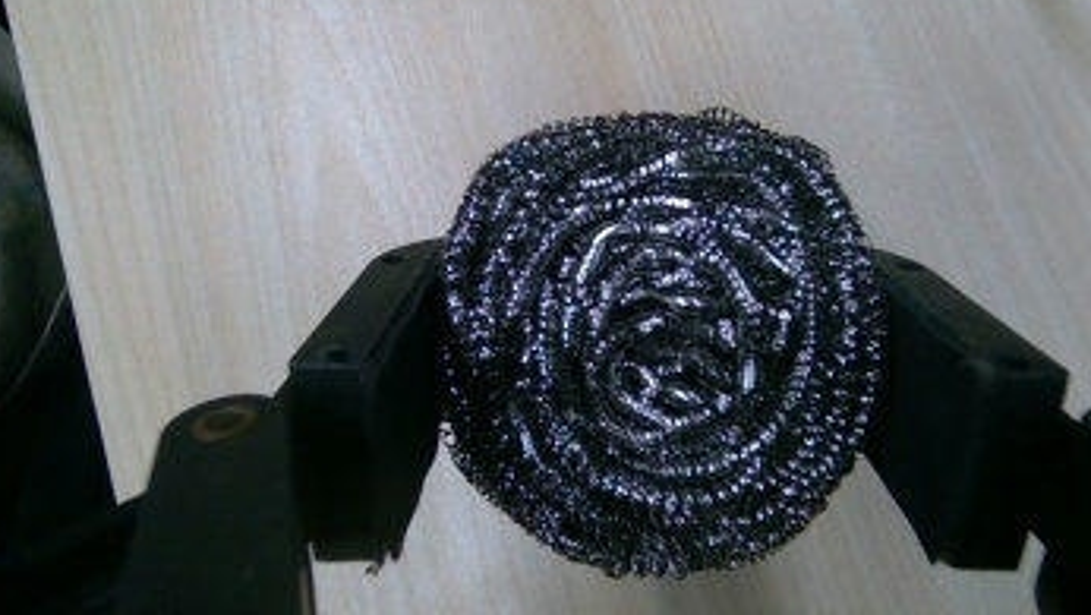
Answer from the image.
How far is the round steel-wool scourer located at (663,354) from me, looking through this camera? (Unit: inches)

roughly 2.8 in

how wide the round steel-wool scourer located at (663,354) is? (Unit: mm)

roughly 47 mm

